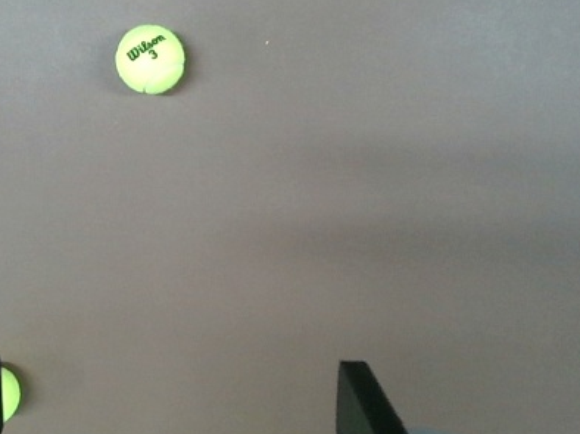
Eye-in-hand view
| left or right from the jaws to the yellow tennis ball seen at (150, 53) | left |
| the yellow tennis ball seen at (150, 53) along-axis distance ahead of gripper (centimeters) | 40.1 |
